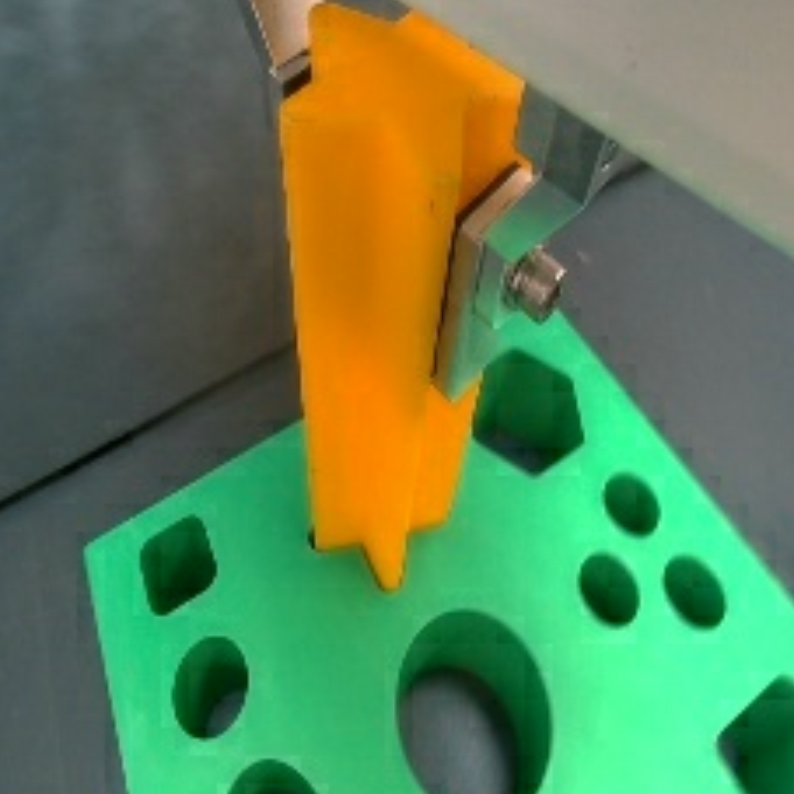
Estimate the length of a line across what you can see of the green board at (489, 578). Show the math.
Real size ≈ 25.6 cm
Edge pixels: (92, 578), (771, 578)
Size in pixels = 771 − 92 = 679 px
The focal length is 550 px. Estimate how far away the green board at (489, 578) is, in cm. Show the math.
Depth = focal length × real size / size in pixels = 550 × 25.6 / 679 = 20.7 cm
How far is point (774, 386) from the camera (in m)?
0.304
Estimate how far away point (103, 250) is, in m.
0.280
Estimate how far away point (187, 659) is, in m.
0.198
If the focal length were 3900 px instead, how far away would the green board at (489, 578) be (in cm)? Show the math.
Depth = focal length × real size / size in pixels = 3900 × 25.6 / 679 = 147.0 cm
